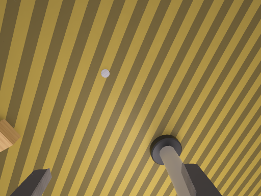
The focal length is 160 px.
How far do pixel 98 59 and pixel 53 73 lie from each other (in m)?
0.101

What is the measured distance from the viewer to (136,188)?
49.2 cm

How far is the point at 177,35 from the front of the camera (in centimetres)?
36.3

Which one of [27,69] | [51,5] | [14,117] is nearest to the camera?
[51,5]

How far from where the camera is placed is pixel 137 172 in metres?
0.473

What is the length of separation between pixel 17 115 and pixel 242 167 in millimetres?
688

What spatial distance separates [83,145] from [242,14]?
501 mm

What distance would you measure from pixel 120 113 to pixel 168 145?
16.0 cm

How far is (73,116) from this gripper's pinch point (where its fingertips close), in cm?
31.7

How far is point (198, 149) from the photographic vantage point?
0.482m

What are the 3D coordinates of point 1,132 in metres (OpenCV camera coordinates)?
(-0.273, 0.072, 0.337)

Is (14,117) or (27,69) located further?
(14,117)

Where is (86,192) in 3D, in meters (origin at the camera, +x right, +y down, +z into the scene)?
(-0.130, 0.279, 0.468)

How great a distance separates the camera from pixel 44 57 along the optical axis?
13.18 inches

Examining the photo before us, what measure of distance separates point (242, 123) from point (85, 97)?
18.09 inches

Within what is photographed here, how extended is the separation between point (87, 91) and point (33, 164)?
9.59 inches

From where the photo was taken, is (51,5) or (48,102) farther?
(48,102)

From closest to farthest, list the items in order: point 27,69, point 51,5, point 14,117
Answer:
point 51,5, point 27,69, point 14,117

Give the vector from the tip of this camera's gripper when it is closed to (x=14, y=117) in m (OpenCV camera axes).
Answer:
(-0.257, 0.002, 0.269)

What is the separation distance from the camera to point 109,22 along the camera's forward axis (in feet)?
1.090

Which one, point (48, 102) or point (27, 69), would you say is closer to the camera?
point (27, 69)

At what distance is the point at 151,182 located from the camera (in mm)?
495

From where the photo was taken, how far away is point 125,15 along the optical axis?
13.11 inches

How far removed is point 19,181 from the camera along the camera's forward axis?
1.378ft

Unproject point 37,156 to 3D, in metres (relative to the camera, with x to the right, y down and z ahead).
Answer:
(-0.237, 0.149, 0.405)
